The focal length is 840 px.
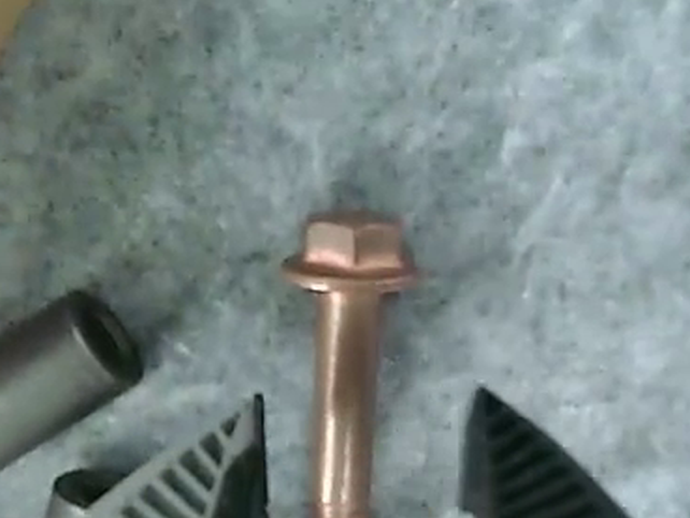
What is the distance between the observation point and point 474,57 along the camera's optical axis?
13.0cm

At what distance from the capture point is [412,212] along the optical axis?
13.4 cm

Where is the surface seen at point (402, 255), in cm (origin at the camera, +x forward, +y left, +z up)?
(12.7, -0.9, 0.1)

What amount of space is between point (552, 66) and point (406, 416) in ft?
0.194

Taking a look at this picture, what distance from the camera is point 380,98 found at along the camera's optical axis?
0.433ft

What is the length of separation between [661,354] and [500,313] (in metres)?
0.027

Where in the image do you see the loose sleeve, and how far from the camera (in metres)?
(17, 388), 0.124 metres

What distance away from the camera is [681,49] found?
0.128 m

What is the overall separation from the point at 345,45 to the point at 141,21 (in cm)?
3.1

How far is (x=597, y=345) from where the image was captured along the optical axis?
13.5cm

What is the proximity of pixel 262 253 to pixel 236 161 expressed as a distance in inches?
0.59

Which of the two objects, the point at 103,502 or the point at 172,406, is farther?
the point at 172,406

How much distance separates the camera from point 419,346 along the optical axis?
0.448 feet

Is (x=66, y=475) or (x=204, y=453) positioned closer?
(x=204, y=453)

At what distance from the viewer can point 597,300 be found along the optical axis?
0.134 m

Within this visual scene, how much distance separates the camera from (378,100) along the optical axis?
132 millimetres

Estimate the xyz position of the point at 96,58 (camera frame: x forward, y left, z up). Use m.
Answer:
(0.133, 0.038, 0.031)

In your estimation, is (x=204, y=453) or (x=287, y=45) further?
(x=287, y=45)
